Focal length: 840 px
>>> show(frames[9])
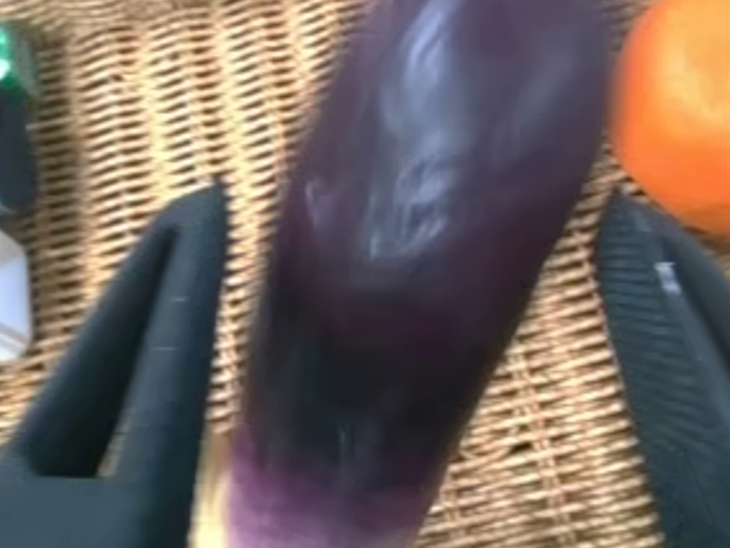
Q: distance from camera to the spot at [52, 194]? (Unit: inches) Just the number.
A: 11.5
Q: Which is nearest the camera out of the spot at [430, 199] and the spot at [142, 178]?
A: spot at [430, 199]
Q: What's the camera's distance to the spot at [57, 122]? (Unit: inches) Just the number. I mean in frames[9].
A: 11.9
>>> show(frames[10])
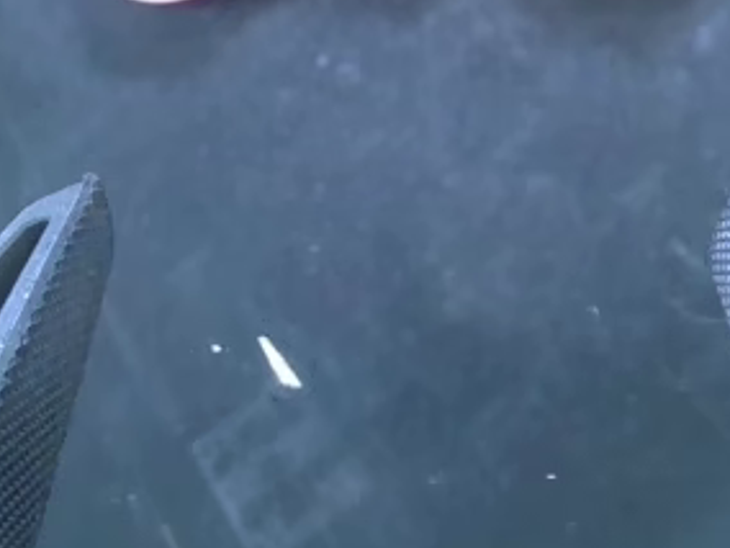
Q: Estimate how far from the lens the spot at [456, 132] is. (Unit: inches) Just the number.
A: 11.5
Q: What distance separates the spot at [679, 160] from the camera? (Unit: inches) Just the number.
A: 10.6
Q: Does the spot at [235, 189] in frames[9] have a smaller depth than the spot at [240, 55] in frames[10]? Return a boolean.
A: true
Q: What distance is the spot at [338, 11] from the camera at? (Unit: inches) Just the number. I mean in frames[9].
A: 12.0
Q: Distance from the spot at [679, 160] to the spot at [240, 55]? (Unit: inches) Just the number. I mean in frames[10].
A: 6.7
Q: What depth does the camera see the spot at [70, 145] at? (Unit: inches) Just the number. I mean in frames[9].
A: 11.7
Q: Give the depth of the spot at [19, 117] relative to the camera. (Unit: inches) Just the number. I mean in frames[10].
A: 13.9
